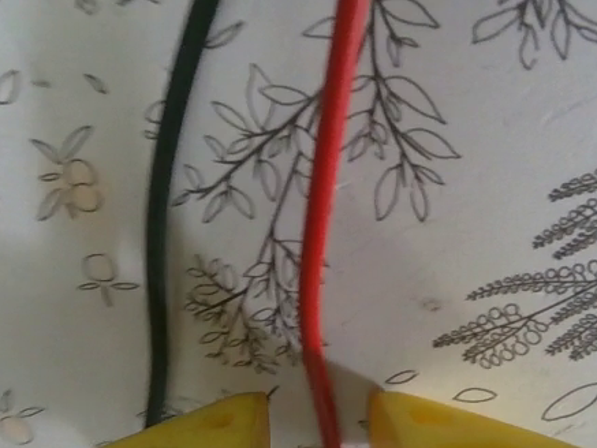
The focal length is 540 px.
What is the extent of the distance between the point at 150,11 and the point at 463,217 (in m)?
0.05

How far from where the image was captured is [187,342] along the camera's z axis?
92mm

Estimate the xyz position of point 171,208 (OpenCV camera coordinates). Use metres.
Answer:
(-0.019, -0.002, 0.081)

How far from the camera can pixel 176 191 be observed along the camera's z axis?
79 mm

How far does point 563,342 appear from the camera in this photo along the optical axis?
3.04 inches

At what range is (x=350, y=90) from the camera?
0.219 ft

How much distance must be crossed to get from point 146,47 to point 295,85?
0.02 m

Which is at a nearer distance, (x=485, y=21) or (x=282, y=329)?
(x=485, y=21)

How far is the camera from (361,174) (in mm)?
72

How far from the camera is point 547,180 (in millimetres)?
67

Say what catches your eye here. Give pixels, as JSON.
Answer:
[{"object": "red cable", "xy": [328, 161]}, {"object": "black cable", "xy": [168, 134]}]

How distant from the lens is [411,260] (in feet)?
0.25

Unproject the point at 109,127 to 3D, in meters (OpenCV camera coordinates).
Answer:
(-0.027, -0.014, 0.076)

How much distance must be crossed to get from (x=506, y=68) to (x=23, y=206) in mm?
74

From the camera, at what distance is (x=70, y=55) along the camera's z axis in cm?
7.3

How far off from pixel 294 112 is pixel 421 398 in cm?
5.0

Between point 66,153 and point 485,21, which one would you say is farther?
point 66,153
